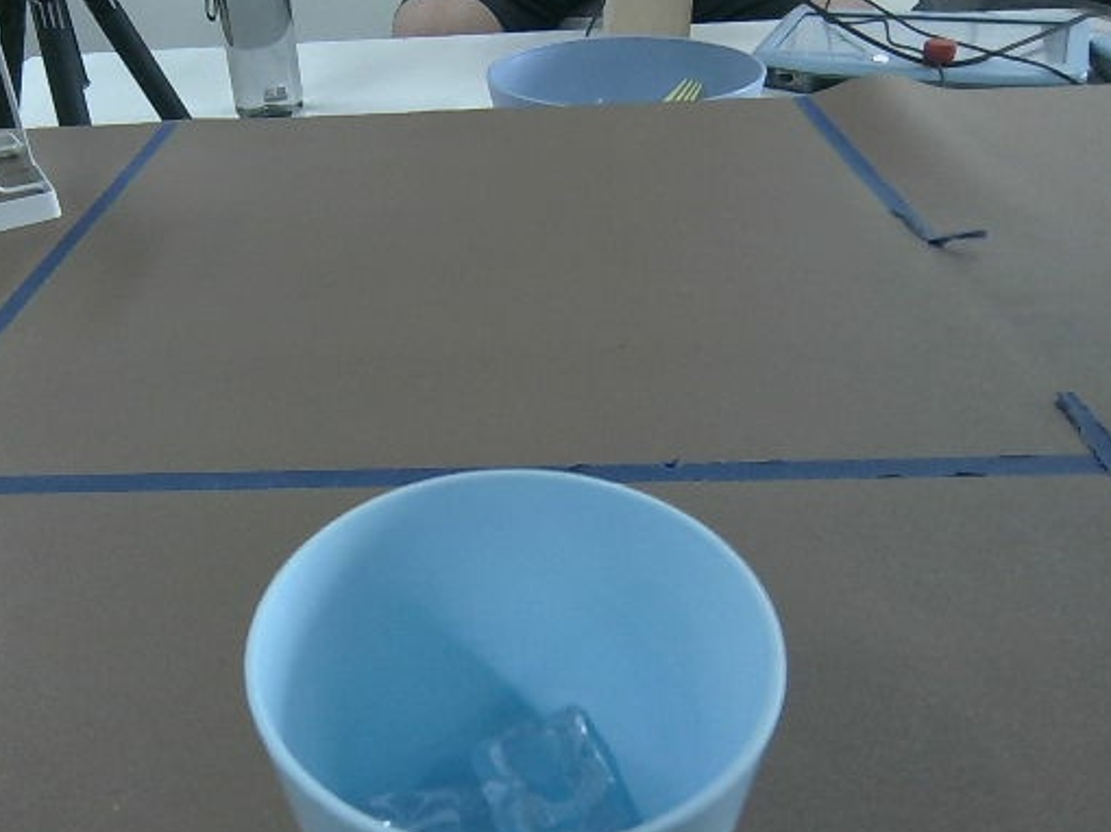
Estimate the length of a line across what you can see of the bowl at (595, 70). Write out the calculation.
Real size ≈ 19.7 cm
Opposite edges: (488, 73), (760, 64)
Size in pixels = √((760 - 488)² + (73 - 64)²) = 272 px
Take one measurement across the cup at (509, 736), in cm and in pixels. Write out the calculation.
Real size ≈ 6.4 cm
Opposite edges: (262, 736), (767, 736)
Size in pixels = 767 - 262 = 505 px
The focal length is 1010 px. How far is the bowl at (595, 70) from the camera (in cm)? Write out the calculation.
Distance from the camera = focal length · real size / size in pixels = 1010 · 19.7 / 272 = 73.2 cm
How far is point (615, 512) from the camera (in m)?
0.171
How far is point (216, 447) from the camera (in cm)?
34.7
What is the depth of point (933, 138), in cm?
56.0
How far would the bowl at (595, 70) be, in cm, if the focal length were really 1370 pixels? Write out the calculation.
Distance from the camera = focal length · real size / size in pixels = 1370 · 19.7 / 272 = 99.2 cm
